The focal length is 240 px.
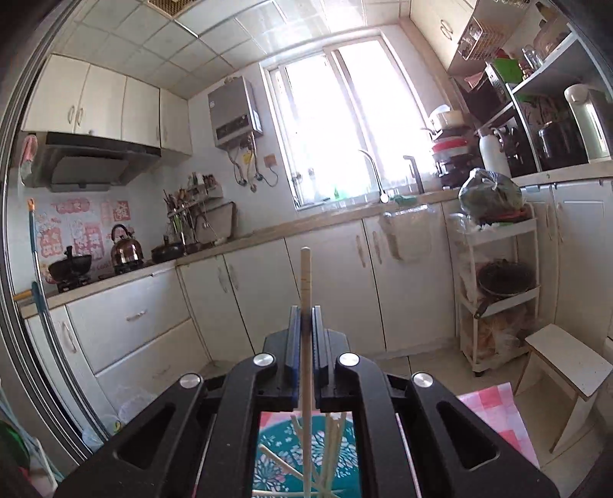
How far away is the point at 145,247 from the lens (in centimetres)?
159.5

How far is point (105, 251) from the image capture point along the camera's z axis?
4.035 feet

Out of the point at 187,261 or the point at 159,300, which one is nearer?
the point at 159,300

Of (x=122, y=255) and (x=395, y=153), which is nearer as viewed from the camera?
(x=122, y=255)

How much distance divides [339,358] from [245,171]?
177.0cm

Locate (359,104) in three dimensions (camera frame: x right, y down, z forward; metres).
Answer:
(0.394, -1.128, 1.452)

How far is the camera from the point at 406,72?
4.060 feet

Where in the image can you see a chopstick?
(305, 291)

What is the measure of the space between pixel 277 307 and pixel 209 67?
1971mm

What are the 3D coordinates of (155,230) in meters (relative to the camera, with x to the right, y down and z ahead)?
(-1.304, -0.226, 1.725)

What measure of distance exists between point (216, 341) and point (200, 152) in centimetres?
151.4

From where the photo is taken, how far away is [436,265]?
36.91 inches

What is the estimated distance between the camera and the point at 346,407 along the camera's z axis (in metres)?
0.069

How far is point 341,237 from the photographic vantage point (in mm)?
1037

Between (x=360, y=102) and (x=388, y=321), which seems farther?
(x=360, y=102)

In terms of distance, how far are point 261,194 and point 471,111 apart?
1.519m

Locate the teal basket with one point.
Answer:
(348, 457)

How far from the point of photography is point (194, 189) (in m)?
1.673

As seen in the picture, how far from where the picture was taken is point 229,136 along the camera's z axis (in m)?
1.477
